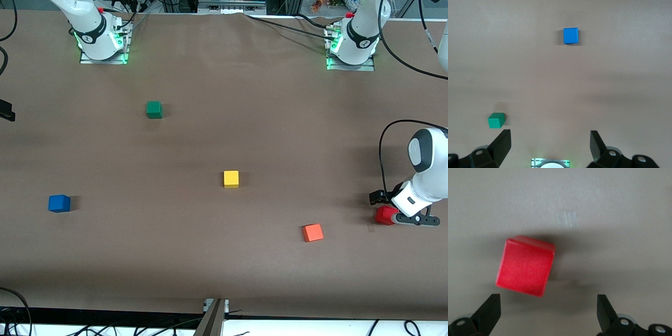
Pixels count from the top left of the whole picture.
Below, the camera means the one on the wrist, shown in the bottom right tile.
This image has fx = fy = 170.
range to the red block at pixel column 525, row 266 from gripper tips (cm)	4.0
